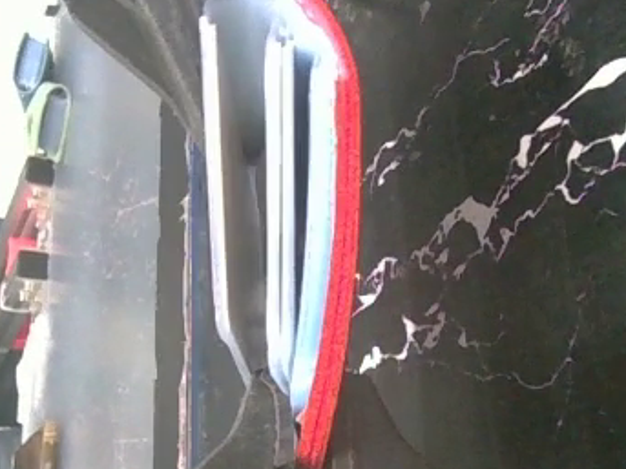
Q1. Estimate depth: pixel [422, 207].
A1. roughly 22.3 cm

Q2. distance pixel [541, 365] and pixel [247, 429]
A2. roughly 8.6 cm

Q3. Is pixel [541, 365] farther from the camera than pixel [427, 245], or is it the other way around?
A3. pixel [427, 245]

